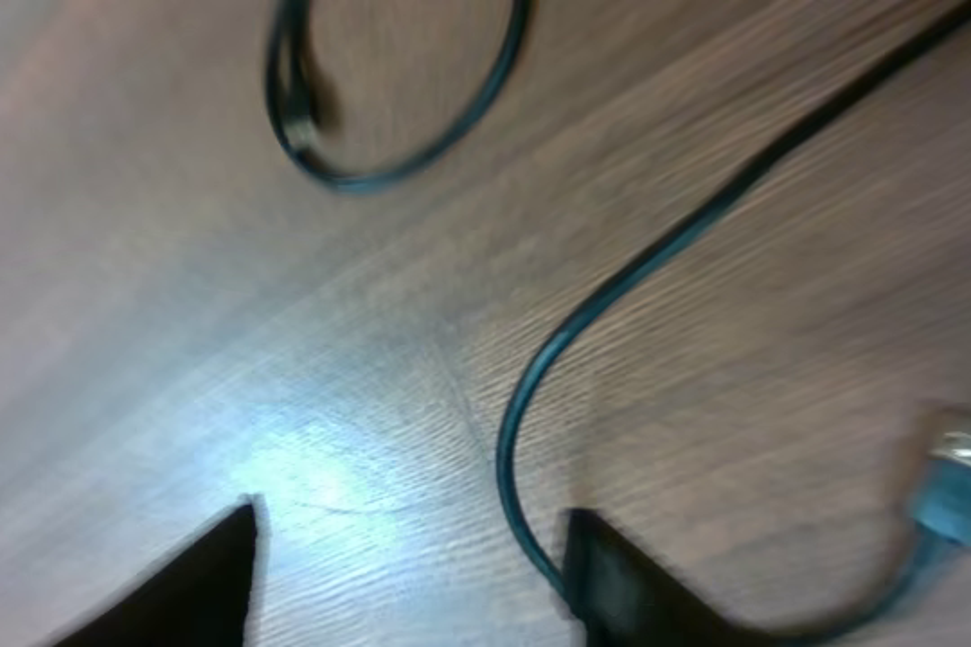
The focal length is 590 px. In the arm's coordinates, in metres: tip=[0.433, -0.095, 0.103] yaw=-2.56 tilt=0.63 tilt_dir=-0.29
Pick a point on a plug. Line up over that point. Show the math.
Plug: at (953, 509)
Spot straight below the gripper: (563, 435)
Gap right in the image ≈ 0.103 m
Gap up in the image ≈ -0.013 m
Image right, in the arm's axes = (cos(yaw), sin(yaw)) = (cos(-2.56), sin(-2.56)) = (-0.836, -0.549)
Image up, in the arm's axes = (-sin(yaw), cos(yaw)) = (0.549, -0.836)
Move = gap right × image right + gap up × image up = 0.103 × (-0.836, -0.549) + (-0.013) × (0.549, -0.836) = (-0.093, -0.046) m
Goal = tip + move = (0.433, -0.095) + (-0.093, -0.046) = (0.340, -0.141) m
Length of the move = √((-0.093)² + (-0.046)²) = 0.104 m
Lined up to begin with (within 0.02 m)? 0.104 ≥ 0.02, so no
